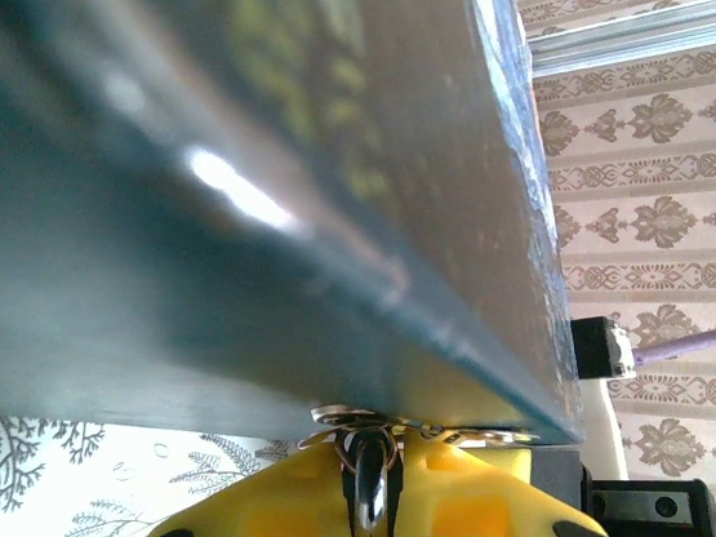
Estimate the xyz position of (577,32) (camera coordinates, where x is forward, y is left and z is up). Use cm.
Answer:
(70.1, -30.5, 32.7)

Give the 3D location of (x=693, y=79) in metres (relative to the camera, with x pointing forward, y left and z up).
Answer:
(0.658, -0.440, 0.248)

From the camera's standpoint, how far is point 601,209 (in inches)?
26.86

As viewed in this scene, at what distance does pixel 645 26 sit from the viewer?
0.670m

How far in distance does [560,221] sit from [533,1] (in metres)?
0.288

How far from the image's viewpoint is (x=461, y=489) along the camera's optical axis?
0.072 m

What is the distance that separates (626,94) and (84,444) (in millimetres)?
778

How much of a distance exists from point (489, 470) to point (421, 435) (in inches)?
0.52

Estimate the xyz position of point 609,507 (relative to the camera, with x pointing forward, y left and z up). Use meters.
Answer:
(0.154, -0.079, -0.076)

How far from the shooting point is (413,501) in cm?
6.8

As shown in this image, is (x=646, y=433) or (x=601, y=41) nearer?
(x=646, y=433)

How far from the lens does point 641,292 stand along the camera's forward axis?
0.642m

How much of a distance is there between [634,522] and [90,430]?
0.510ft

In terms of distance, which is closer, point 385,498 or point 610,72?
point 385,498

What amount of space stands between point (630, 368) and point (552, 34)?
2.168 ft

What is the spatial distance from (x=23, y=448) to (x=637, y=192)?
0.732m

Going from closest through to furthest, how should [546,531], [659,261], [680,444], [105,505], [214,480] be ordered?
[546,531]
[105,505]
[214,480]
[680,444]
[659,261]

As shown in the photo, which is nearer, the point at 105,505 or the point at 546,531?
the point at 546,531

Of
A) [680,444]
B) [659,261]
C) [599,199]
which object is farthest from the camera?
[599,199]

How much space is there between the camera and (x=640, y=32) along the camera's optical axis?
67.5cm

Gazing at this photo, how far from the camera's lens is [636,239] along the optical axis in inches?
25.85

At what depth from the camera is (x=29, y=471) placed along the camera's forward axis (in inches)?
3.71

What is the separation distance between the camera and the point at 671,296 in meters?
0.626
